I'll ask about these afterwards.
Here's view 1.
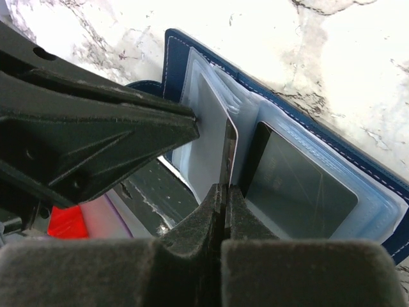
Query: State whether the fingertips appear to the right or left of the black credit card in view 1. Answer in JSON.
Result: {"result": "left"}
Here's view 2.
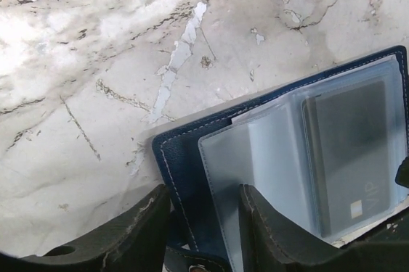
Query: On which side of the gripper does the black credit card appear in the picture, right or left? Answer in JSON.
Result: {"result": "right"}
